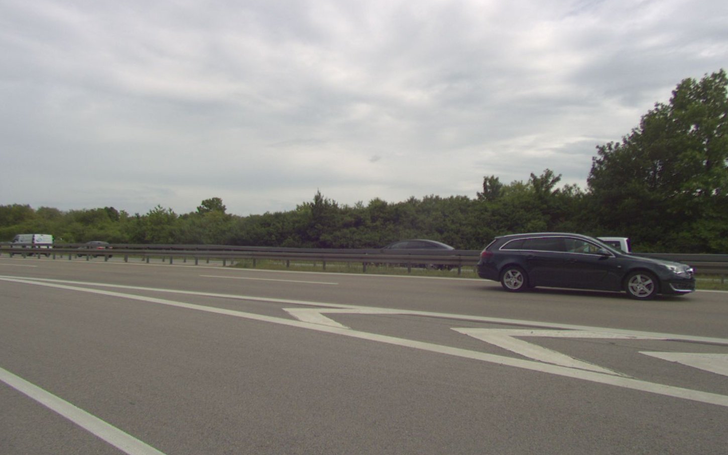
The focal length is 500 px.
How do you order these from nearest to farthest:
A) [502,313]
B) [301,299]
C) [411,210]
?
[502,313], [301,299], [411,210]

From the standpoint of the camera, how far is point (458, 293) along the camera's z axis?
12568 mm

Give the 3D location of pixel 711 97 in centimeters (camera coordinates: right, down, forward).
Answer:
(2277, -829, 3373)

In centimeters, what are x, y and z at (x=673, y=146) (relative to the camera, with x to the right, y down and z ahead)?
(1919, -487, 3179)

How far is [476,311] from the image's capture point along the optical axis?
9.27 m

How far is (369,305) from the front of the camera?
1006cm

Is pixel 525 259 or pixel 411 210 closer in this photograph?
pixel 525 259

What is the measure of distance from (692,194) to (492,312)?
93.3ft

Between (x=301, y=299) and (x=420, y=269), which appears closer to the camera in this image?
(x=301, y=299)

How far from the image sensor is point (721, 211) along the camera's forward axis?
105 feet

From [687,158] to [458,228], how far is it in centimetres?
1513

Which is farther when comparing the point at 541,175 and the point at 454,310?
the point at 541,175

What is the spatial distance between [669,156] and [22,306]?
33806 mm

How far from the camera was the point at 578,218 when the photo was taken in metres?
35.9

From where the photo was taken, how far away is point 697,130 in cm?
3348

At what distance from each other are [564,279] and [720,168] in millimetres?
24646

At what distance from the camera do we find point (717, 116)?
34249 millimetres

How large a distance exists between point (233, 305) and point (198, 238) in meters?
45.2

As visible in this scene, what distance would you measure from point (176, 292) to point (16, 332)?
522 centimetres

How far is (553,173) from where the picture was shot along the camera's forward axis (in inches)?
1533

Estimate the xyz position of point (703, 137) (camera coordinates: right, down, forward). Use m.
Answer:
(23.73, -6.14, 35.99)

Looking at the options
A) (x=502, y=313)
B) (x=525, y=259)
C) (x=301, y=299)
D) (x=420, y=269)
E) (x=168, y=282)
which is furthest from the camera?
(x=168, y=282)

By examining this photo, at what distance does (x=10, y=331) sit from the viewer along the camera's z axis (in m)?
7.55
